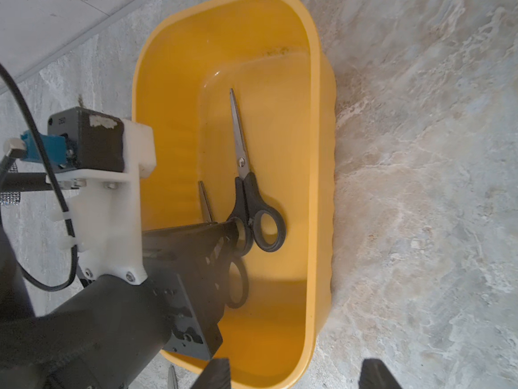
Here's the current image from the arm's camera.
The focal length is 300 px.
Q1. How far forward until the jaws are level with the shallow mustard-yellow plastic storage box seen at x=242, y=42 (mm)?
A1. Still 213 mm.

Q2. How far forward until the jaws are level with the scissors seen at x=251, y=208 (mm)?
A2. Still 169 mm.

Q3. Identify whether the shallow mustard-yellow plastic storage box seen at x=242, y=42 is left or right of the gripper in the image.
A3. Left!

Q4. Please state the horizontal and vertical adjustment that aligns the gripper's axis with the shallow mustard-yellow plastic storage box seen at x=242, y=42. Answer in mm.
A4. You'd move 44 mm to the left and 86 mm up.

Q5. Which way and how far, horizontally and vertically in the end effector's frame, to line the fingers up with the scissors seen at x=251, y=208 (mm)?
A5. The in-plane displacement from the gripper axis to the scissors seen at x=251, y=208 amounts to 39 mm to the left and 35 mm down.

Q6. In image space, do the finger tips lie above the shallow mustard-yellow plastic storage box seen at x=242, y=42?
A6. No.

